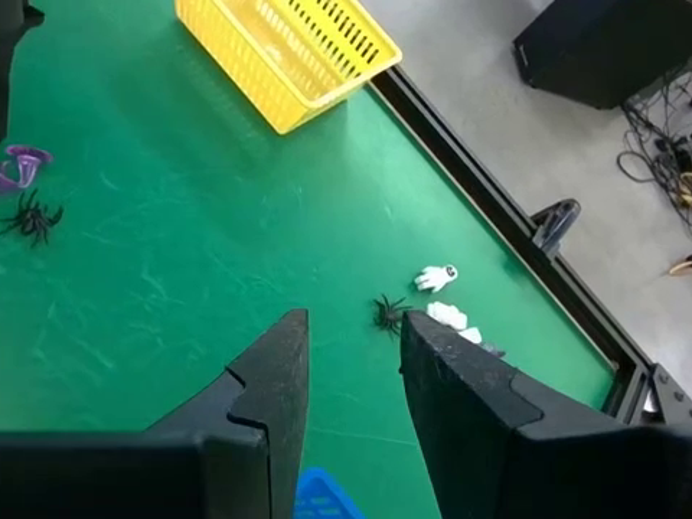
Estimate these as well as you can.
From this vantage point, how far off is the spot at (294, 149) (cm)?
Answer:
The spot at (294, 149) sits about 35.4 cm away.
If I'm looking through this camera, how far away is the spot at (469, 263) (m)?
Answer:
Maybe 0.392 m.
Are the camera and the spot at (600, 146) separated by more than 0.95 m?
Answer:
Yes
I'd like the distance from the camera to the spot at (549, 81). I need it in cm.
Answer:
Somewhere near 216.6 cm.
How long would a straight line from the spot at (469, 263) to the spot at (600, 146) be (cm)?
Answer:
The distance is about 223.8 cm.
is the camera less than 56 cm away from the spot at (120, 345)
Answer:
Yes
